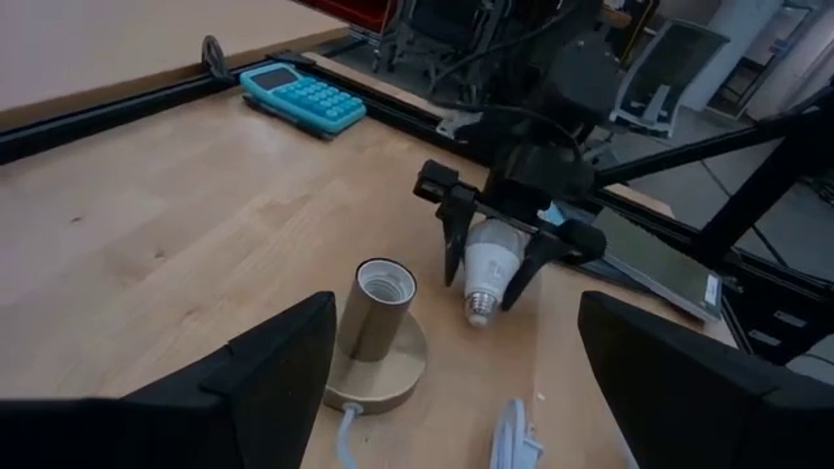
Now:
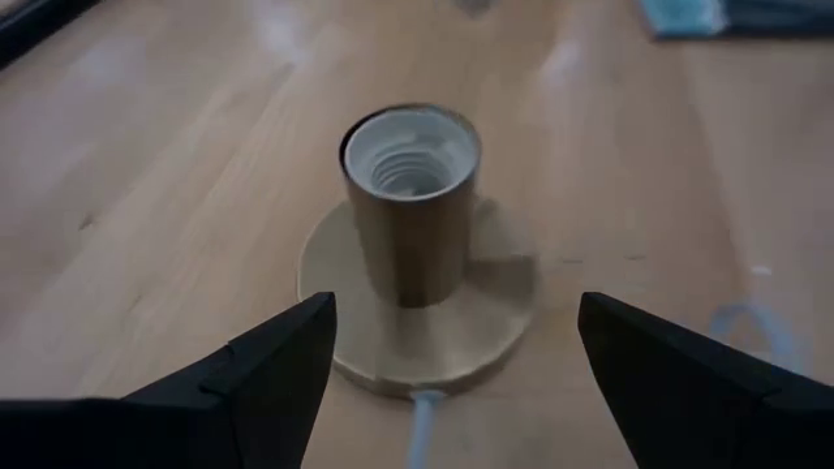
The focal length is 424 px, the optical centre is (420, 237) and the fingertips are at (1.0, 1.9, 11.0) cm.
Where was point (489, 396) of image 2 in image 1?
[385, 420]
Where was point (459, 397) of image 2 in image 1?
[368, 417]
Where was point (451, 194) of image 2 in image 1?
[397, 305]
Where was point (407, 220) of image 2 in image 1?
[375, 310]
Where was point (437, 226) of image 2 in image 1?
[386, 317]
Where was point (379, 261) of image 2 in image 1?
[351, 328]
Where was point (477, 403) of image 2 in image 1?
[378, 422]
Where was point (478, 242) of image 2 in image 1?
[400, 337]
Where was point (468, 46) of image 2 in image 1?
[420, 222]
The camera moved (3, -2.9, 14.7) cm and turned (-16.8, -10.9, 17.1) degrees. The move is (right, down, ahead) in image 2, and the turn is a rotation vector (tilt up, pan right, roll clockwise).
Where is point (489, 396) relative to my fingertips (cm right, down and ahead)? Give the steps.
Same point in image 1: (385, 420)
Lens distortion: small
Without the rotation = (385, 420) rotated by (16.8, 10.9, -17.1) degrees = (499, 279)
Shift in y = 279 − 396 = -117 px
Pixels from centre = 279 − 237 = 42 px
Depth = (focal length × move down − pixels from centre × move ahead) ÷ shift = (424 × (-2.9) − 42 × 14.7) ÷ (-117) = (-1229.6 − 617.4) ÷ (-117) = -1847 ÷ (-117) = 15.8 cm
Right of the camera = (x − centre x) × depth ÷ focal length = (489 − 420) × 15.8 ÷ 424 = 2.6 cm
Down from the camera = (y − centre y) × depth ÷ focal length = (396 − 237) × 15.8 ÷ 424 = 5.9 cm
From the fingertips = (right, down, depth) − fingertips = (2.6, 5.9, 15.8) − (1.0, 1.9, 11.0) = (1.6, 4.0, 4.8) cm
If I closed now, would that point be between the fingertips? no
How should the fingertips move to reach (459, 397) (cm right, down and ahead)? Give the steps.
Same point in image 1: (368, 417)
Lens distortion: small
Without the rotation = (368, 417) rotated by (16.8, 10.9, -17.1) degrees = (483, 280)
Shift in y = 280 − 397 = -117 px
Pixels from centre = 280 − 237 = 43 px
Depth = (focal length × move down − pixels from centre × move ahead) ÷ shift = (424 × (-2.9) − 43 × 14.7) ÷ (-117) = (-1229.6 − 632.1) ÷ (-117) = -1861.7 ÷ (-117) = 15.9 cm
Right of the camera = (x − centre x) × depth ÷ focal length = (459 − 420) × 15.9 ÷ 424 = 1.5 cm
Down from the camera = (y − centre y) × depth ÷ focal length = (397 − 237) × 15.9 ÷ 424 = 6.0 cm
From the fingertips = (right, down, depth) − fingertips = (1.5, 6.0, 15.9) − (1.0, 1.9, 11.0) = (0.5, 4.1, 4.9) cm
If I closed now, would that point be between the fingertips? no
